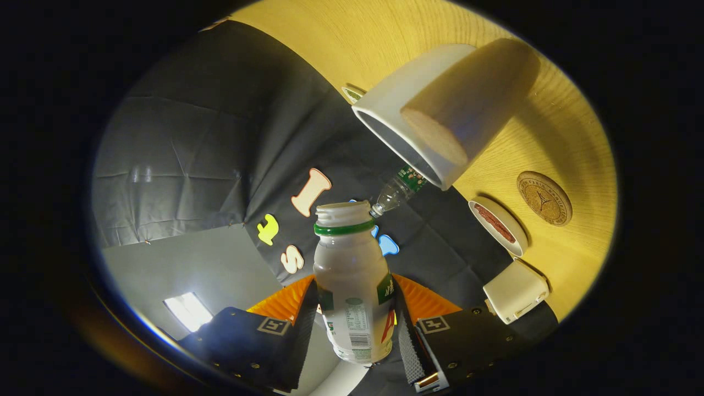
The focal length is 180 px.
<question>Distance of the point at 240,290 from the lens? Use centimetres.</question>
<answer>100.9 cm.</answer>
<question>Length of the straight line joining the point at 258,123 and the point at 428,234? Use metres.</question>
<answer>0.981 m.</answer>
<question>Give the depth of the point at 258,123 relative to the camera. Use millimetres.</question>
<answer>698 mm.</answer>
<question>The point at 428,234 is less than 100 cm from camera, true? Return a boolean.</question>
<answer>True</answer>
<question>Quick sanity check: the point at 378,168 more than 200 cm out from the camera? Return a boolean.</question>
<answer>False</answer>
